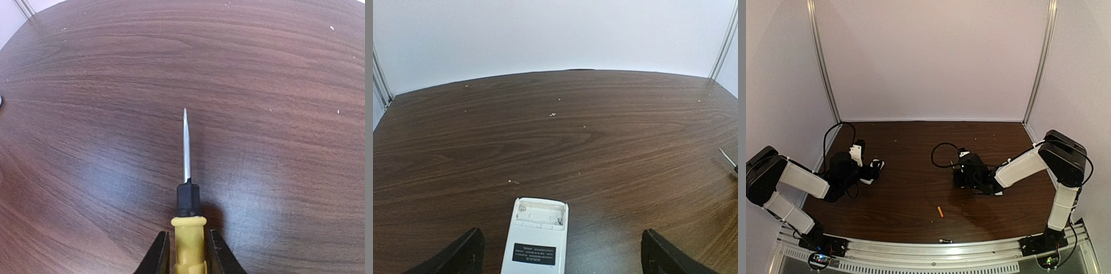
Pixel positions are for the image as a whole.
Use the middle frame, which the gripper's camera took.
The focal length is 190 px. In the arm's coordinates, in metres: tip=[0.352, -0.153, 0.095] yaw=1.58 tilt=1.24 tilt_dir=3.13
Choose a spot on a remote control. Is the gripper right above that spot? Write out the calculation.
Remote control: pixel (535, 240)
Spot straight below the gripper: (556, 264)
Gap right in the picture ≈ -0.019 m
Gap up in the picture ≈ 0.020 m
Picture right, in the arm's axes = (cos(yaw), sin(yaw)) = (cos(1.58), sin(1.58)) = (-0.009, 1.000)
Picture up, in the arm's axes = (-sin(yaw), cos(yaw)) = (-1.000, -0.009)
Move = gap right * picture right + gap up * picture up = -0.019 * (-0.009, 1.000) + 0.020 * (-1.000, -0.009) = (-0.020, -0.019) m
Target = tip + move = (0.352, -0.153) + (-0.020, -0.019) = (0.332, -0.172) m
Length of the move = sqrt((-0.020)^2 + (-0.019)^2) = 0.028 m
Lined up (within 0.02 m)? 0.028 >= 0.02, so no
